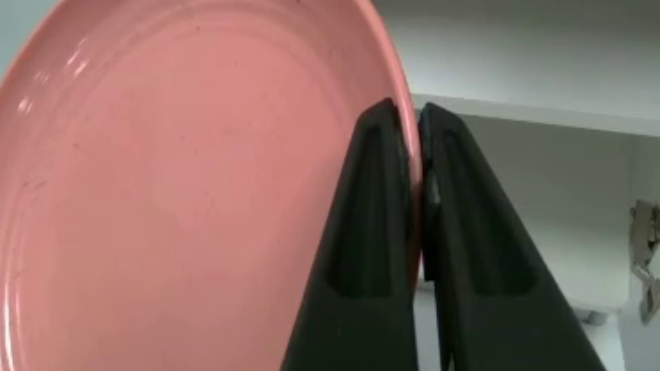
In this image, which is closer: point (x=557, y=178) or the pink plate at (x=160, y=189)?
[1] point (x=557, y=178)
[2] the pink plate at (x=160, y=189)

[2] the pink plate at (x=160, y=189)

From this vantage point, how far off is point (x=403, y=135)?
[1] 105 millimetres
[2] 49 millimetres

[1] 105 millimetres

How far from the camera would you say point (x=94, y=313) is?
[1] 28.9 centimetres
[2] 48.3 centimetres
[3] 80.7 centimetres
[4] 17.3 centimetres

[4] 17.3 centimetres

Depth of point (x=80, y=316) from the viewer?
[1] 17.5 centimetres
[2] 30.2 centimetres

[1] 17.5 centimetres

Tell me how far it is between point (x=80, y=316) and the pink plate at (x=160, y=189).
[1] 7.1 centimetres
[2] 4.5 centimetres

[2] 4.5 centimetres

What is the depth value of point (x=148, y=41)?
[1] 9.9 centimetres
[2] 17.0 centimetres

[2] 17.0 centimetres

